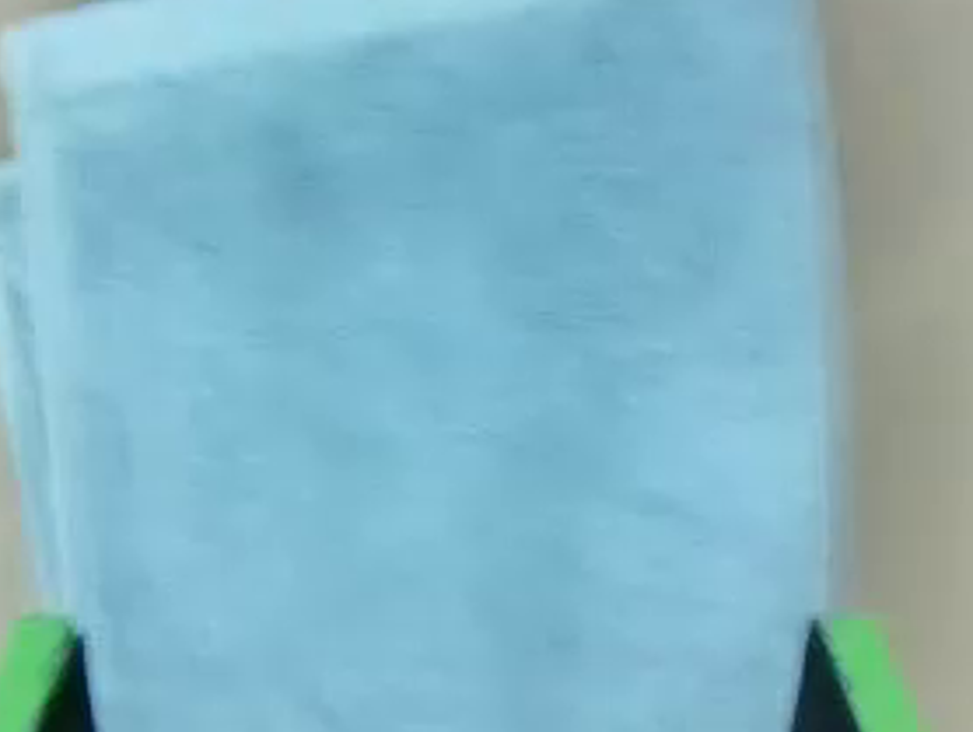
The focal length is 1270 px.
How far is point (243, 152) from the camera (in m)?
0.267
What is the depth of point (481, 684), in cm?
27.3
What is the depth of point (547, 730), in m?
0.272
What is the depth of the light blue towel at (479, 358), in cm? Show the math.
Real size ≈ 18.6 cm
Opposite edges: (8, 420), (831, 313)
Apparent size = sqrt((831 - 8)^2 + (420 - 313)^2) = 830 px
Distance = focal length * real size / apparent size = 1270 * 18.6 / 830 = 28.5 cm
